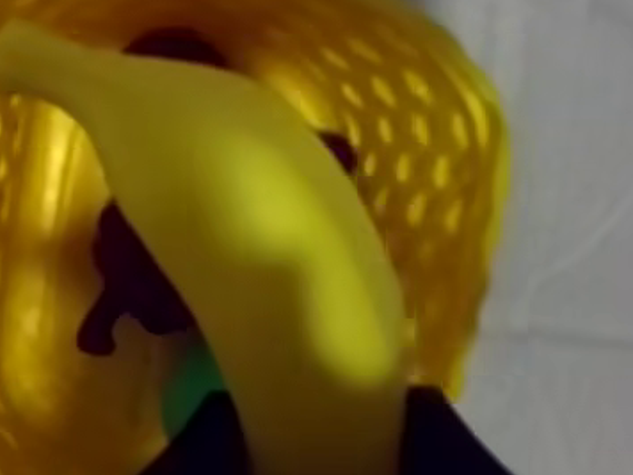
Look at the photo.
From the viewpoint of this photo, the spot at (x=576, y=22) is 31.5cm away.
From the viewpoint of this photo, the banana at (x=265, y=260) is 10.6cm away.
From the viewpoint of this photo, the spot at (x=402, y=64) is 22.5cm away.
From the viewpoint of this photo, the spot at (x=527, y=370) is 33.5cm away.
